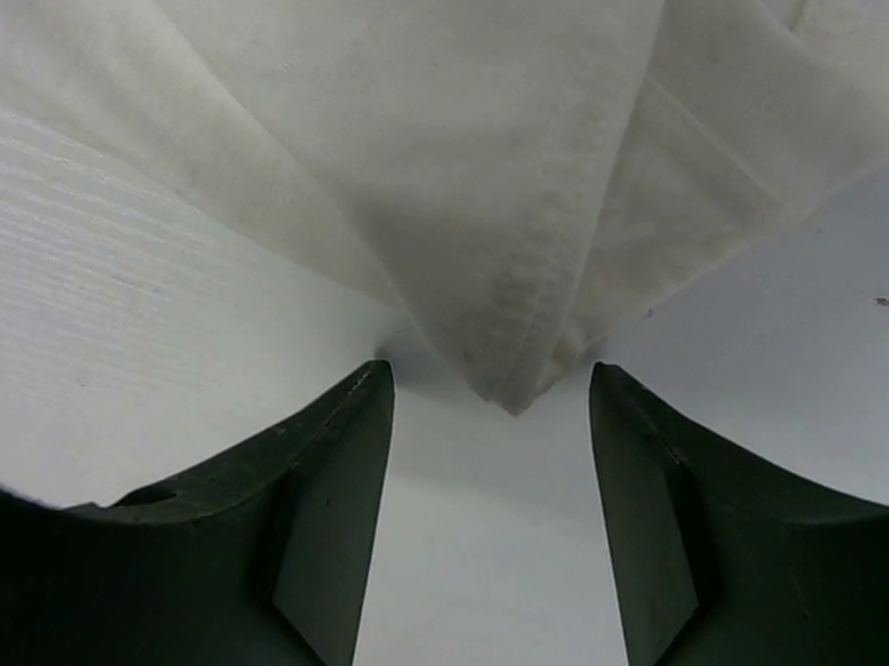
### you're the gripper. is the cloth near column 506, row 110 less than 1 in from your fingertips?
No.

